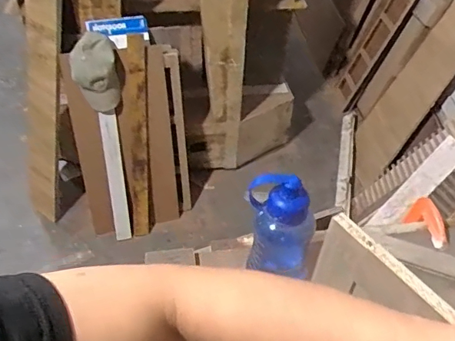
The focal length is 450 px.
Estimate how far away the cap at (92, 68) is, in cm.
148.7
